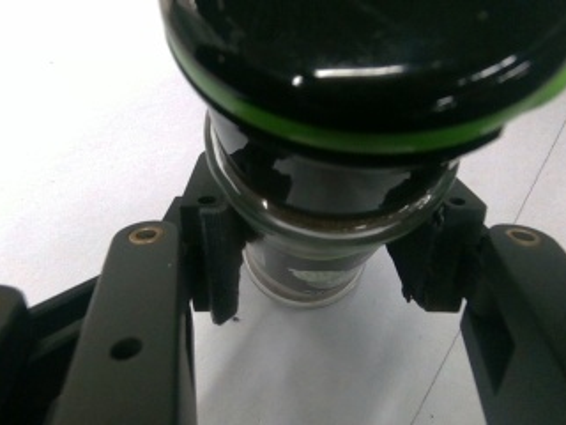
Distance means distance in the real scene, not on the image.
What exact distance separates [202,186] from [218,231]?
0.039 feet

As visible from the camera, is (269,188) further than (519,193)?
No

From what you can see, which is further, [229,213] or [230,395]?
[230,395]

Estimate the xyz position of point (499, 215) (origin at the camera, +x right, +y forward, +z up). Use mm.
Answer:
(80, 139, -1)

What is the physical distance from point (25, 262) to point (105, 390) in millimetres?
117

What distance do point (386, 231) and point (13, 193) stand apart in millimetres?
142

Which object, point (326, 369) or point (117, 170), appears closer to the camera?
point (326, 369)

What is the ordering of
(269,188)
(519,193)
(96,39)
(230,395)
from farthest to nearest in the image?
(96,39)
(519,193)
(230,395)
(269,188)

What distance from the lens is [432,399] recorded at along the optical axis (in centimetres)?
11.7

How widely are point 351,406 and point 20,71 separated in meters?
0.181

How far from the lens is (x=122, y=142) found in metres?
0.148

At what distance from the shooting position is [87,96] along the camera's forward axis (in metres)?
0.155

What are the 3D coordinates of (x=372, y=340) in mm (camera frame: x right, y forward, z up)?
(29, 123, -41)

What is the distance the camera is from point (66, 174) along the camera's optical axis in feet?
0.467

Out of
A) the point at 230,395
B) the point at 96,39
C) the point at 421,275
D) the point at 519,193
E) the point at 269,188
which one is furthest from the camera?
the point at 96,39

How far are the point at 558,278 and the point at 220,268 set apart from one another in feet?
0.169

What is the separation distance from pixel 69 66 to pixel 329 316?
0.480 feet

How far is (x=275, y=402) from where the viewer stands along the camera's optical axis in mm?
116

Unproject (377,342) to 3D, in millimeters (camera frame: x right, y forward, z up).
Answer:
(30, 123, -42)

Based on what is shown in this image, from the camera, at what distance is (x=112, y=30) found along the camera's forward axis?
0.553ft

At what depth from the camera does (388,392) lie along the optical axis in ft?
0.385

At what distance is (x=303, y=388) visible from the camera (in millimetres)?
118

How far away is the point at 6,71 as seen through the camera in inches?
6.26
